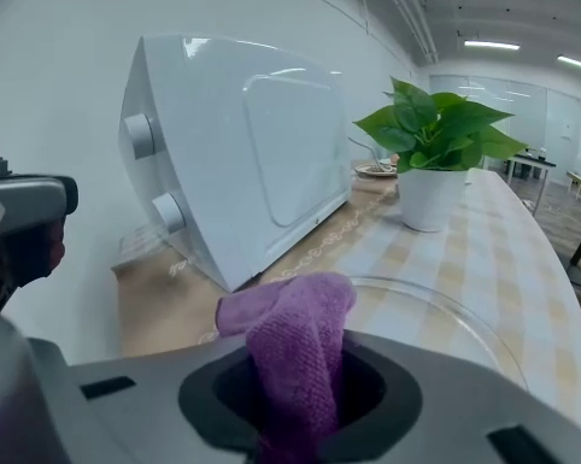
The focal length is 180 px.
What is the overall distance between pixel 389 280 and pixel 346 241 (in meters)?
0.09

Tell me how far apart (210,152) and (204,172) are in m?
0.02

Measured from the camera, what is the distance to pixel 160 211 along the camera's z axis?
14.5 centimetres

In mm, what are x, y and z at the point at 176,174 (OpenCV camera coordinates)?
(-85, -44, 123)

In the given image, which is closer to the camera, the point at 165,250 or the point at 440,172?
the point at 440,172

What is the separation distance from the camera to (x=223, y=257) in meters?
0.17

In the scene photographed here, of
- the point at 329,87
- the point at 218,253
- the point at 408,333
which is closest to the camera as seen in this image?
the point at 408,333

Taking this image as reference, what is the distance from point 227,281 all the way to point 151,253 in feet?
0.98

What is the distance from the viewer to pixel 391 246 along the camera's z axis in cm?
22.7

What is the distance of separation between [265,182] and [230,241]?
71mm

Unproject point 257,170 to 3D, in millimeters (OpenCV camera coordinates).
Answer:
(-33, -61, 176)

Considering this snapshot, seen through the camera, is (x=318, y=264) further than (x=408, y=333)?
Yes

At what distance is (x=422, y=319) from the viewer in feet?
0.42

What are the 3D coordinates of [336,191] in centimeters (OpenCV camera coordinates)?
(8.1, -7.2, 30.9)

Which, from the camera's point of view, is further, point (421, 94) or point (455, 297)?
point (421, 94)

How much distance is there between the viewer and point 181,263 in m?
0.29

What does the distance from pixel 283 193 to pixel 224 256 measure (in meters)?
0.10

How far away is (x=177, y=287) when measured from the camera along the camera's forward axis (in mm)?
235

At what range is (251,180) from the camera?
0.571 feet

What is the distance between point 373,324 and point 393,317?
2.1cm

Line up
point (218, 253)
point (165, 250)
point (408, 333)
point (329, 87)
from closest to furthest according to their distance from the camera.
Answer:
point (408, 333) < point (218, 253) < point (329, 87) < point (165, 250)

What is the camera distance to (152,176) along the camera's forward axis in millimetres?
177

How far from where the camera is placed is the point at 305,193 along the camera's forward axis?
0.794 ft
